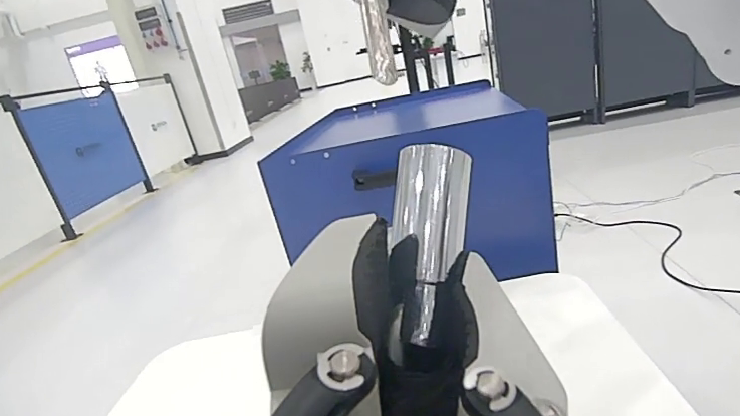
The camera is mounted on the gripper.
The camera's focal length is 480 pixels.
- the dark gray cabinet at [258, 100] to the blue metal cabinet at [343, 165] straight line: 707.3 cm
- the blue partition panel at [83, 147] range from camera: 421.3 cm
